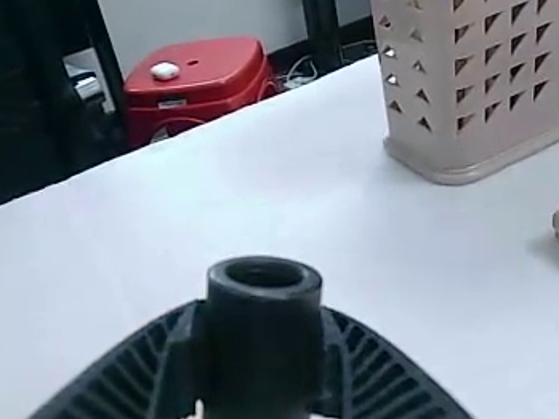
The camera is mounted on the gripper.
The camera is separated from pixel (x=357, y=331) by 0.123 metres.
The straight-line distance between pixel (x=553, y=247) and pixel (x=357, y=331) is 0.194 metres.
Of pixel (x=220, y=317) and pixel (x=553, y=247), the more distant from the viewpoint is pixel (x=553, y=247).
The estimated distance from pixel (x=220, y=317) to pixel (x=24, y=336) is 0.229 metres.
Pixel (x=237, y=229) has a depth from the camera of 0.352 metres.
The scene depth at pixel (x=24, y=336) is 0.321 metres.
